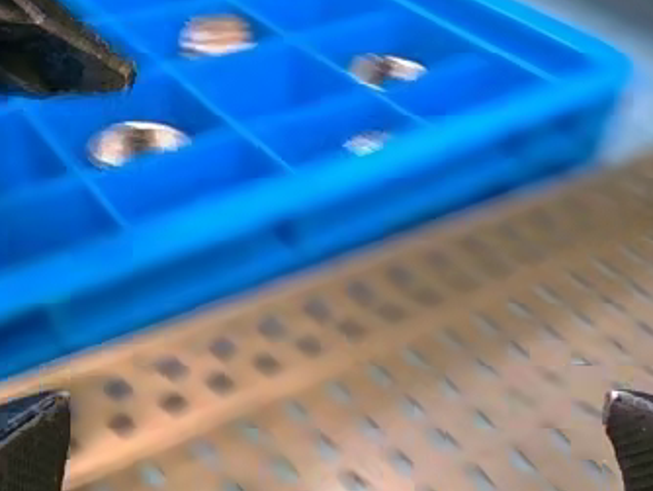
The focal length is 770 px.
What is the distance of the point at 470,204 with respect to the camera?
0.839 feet

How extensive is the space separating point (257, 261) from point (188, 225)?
0.027m

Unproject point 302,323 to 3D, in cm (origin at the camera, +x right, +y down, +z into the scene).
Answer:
(-0.7, 2.2, 21.1)

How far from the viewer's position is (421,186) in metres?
0.237

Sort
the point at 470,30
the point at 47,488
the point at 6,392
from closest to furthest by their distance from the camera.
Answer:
1. the point at 47,488
2. the point at 6,392
3. the point at 470,30

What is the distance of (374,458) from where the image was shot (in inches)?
8.15

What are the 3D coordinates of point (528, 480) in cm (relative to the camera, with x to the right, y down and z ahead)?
(5.5, 6.4, 20.8)

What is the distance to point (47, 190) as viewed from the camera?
8.78 inches

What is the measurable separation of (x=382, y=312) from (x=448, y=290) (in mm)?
28

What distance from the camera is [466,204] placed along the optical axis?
254 millimetres

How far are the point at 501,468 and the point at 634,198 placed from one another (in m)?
0.129

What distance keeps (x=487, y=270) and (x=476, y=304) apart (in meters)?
0.012

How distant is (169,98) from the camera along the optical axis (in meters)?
0.293

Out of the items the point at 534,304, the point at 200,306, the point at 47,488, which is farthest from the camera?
the point at 534,304

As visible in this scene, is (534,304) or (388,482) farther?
(534,304)

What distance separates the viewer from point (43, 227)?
0.227 metres

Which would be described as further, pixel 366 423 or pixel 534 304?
pixel 534 304

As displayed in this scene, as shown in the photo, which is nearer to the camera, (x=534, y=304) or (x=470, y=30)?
(x=534, y=304)

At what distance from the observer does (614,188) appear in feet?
0.913

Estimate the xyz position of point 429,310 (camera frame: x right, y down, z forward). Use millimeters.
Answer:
(32, 21, 248)

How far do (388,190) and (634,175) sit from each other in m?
0.106

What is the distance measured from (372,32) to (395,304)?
158 millimetres

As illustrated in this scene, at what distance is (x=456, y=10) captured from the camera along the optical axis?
13.12 inches
